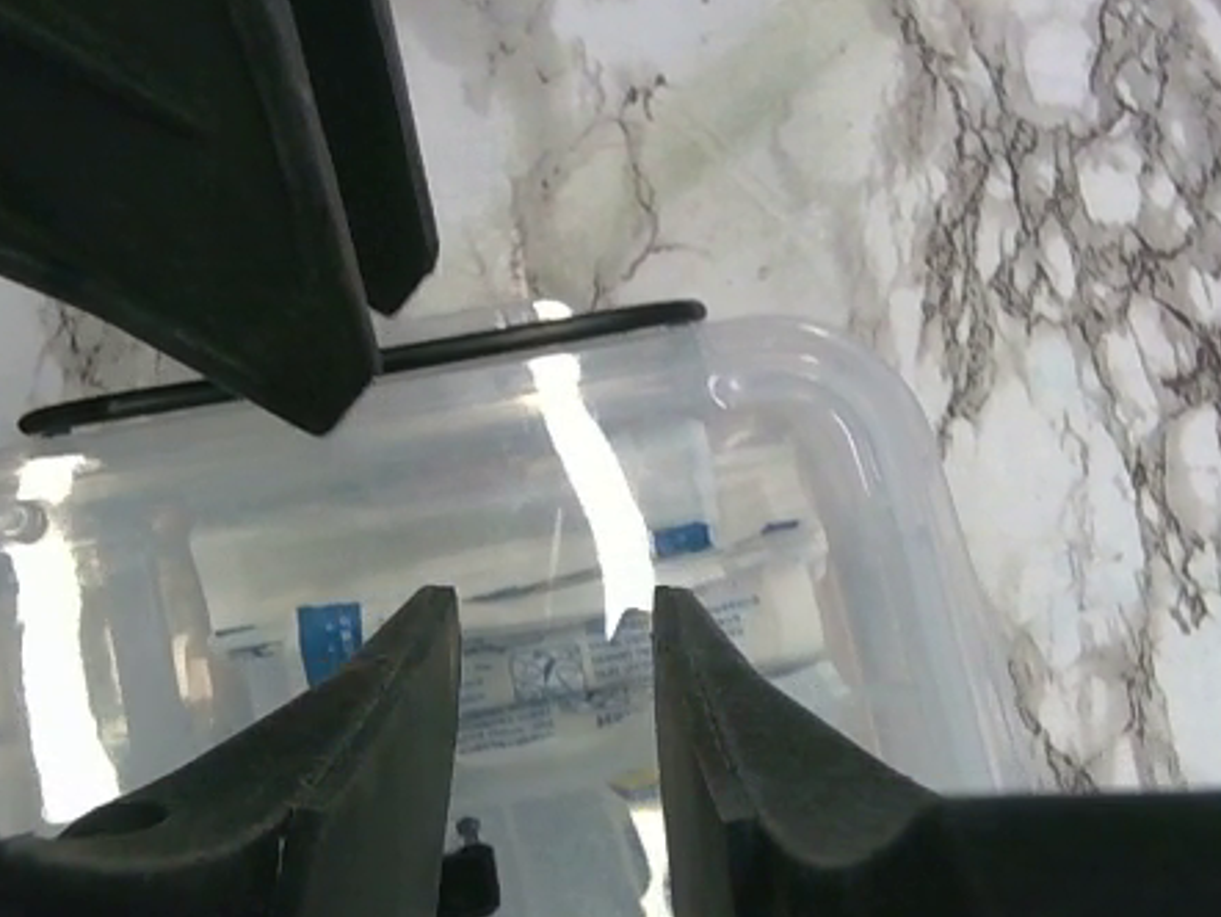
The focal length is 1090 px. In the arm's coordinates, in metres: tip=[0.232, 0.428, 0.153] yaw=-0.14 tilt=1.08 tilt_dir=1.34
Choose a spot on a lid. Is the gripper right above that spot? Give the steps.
Lid: at (51, 617)
Where the gripper would land: (544, 620)
Gap right in the picture ≈ -0.069 m
Gap up in the picture ≈ -0.001 m
Picture right, in the arm's axes = (cos(yaw), sin(yaw)) = (cos(-0.14), sin(-0.14)) = (0.990, -0.140)
Picture up, in the arm's axes = (-sin(yaw), cos(yaw)) = (0.140, 0.990)
Move = gap right × picture right + gap up × picture up = -0.069 × (0.990, -0.140) + (-0.001) × (0.140, 0.990) = (-0.068, 0.009) m
New position = tip + move = (0.232, 0.428) + (-0.068, 0.009) = (0.164, 0.437) m
Length of the move = √((-0.068)² + 0.009²) = 0.069 m
Lined up (within 0.02 m)? 0.069 ≥ 0.02, so no
